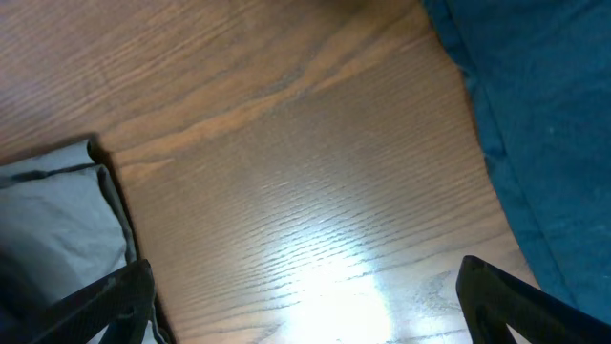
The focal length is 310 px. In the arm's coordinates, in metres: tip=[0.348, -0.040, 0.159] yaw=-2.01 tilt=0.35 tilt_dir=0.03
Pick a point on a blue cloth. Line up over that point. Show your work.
Blue cloth: at (527, 46)
Spot straight below the gripper: (336, 188)
Gap right in the image ~ 0.132 m
Gap up in the image ~ 0.107 m
Image right, in the arm's axes = (cos(yaw), sin(yaw)) = (cos(-2.01), sin(-2.01)) = (-0.425, -0.905)
Image up, in the arm's axes = (-sin(yaw), cos(yaw)) = (0.905, -0.425)
Move = gap right * image right + gap up * image up = 0.132 * (-0.425, -0.905) + 0.107 * (0.905, -0.425) = (0.041, -0.165) m
New position = tip + move = (0.348, -0.040) + (0.041, -0.165) = (0.389, -0.205) m
Length of the move = sqrt(0.041**2 + (-0.165)**2) = 0.170 m
Already lined up (within 0.02 m)? 0.170 >= 0.02, so no
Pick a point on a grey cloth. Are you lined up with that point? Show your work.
Grey cloth: at (67, 237)
Spot straight below the gripper: (336, 188)
Gap right in the image ~ -0.274 m
Gap up in the image ~ -0.060 m
Image right, in the arm's axes = (cos(yaw), sin(yaw)) = (cos(-2.01), sin(-2.01)) = (-0.425, -0.905)
Image up, in the arm's axes = (-sin(yaw), cos(yaw)) = (0.905, -0.425)
Move = gap right * image right + gap up * image up = -0.274 * (-0.425, -0.905) + (-0.060) * (0.905, -0.425) = (0.062, 0.273) m
New position = tip + move = (0.348, -0.040) + (0.062, 0.273) = (0.410, 0.233) m
Length of the move = sqrt(0.062**2 + 0.273**2) = 0.280 m
Lined up (within 0.02 m)? 0.280 >= 0.02, so no
